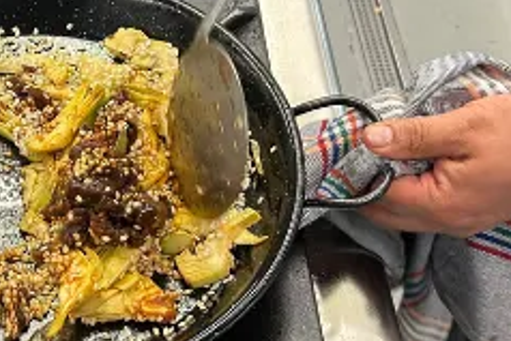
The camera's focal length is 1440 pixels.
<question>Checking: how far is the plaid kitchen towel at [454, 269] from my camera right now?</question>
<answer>88.5 centimeters</answer>
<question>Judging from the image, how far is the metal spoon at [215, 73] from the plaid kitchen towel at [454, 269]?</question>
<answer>19.2 centimeters</answer>
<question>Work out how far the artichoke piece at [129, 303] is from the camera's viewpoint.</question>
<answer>82.0 centimeters</answer>
